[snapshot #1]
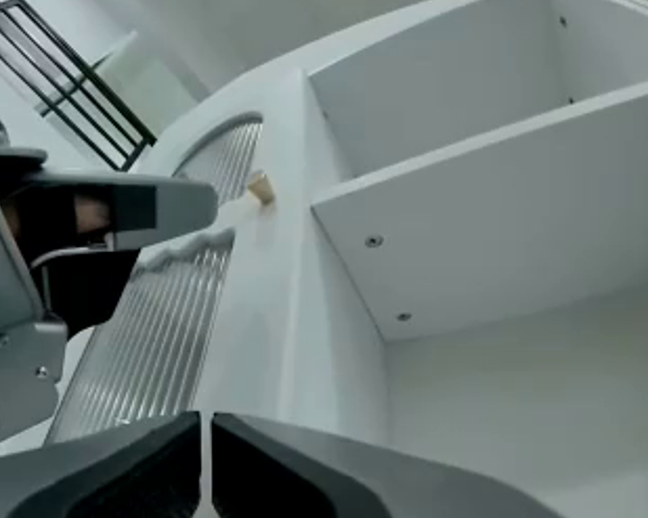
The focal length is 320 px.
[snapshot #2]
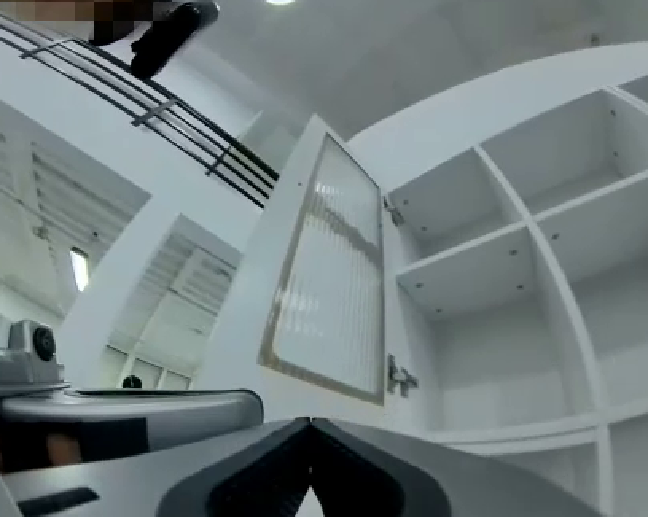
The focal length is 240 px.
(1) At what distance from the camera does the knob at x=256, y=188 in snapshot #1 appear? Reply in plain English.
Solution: About 24.8 cm from the camera.
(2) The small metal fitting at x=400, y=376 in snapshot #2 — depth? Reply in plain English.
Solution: 34.0 cm, roughly.
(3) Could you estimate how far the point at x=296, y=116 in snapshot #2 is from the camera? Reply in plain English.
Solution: About 385.9 cm from the camera.
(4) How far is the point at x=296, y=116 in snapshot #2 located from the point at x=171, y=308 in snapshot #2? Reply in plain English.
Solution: I get 354.2 cm.
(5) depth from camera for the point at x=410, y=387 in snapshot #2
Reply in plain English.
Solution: Maybe 36.4 cm.
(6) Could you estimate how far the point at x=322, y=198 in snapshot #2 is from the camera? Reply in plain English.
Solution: Looks like 40.9 cm.
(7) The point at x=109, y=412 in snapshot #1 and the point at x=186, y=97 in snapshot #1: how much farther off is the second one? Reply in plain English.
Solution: 337.0 cm.
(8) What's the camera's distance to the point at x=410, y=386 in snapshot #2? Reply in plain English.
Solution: 36.1 cm, roughly.
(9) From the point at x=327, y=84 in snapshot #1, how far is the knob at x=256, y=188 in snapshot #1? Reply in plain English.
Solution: Approximately 31.9 cm.
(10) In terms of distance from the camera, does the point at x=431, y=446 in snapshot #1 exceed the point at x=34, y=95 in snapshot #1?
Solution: no
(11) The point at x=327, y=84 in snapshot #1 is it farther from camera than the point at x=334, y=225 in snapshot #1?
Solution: yes
